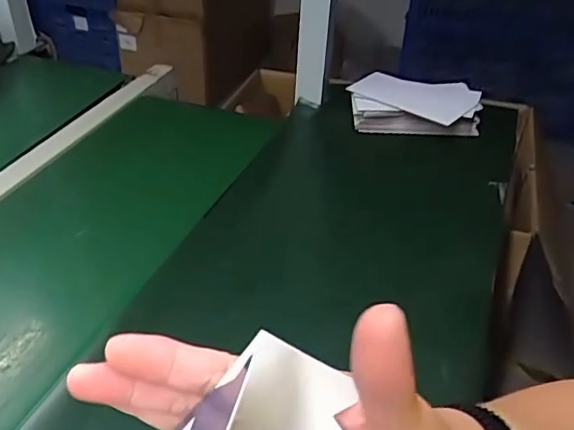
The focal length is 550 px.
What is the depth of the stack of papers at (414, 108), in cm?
78.6
